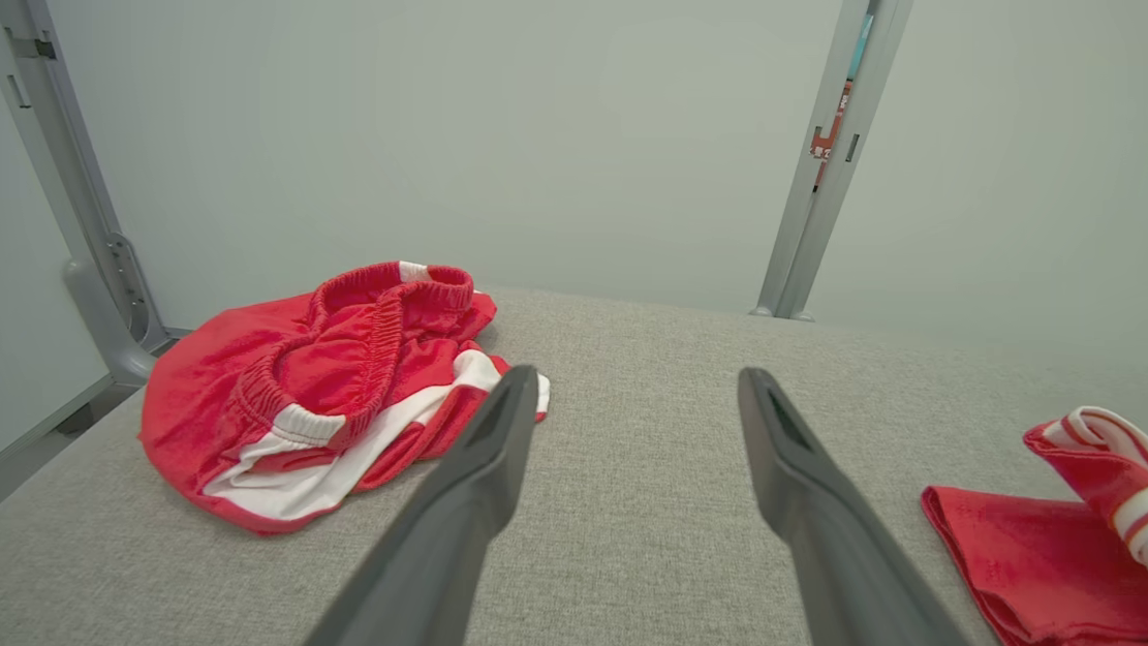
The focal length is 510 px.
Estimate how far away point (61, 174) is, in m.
0.633
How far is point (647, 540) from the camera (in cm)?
23.0
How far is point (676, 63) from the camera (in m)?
0.599
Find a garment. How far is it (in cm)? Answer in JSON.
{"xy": [326, 386], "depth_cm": 24.0}
